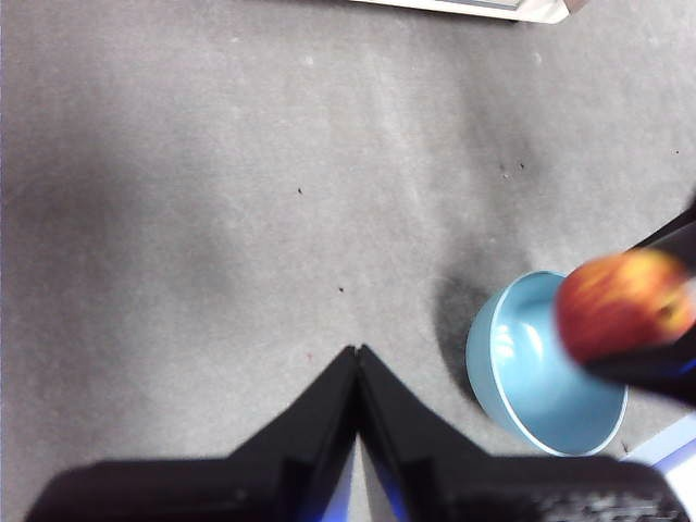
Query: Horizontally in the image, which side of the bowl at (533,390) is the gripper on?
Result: left
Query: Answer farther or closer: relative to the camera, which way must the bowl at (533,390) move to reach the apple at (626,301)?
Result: closer
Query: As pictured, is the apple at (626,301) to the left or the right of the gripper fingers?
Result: right
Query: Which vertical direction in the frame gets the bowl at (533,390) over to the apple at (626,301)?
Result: up
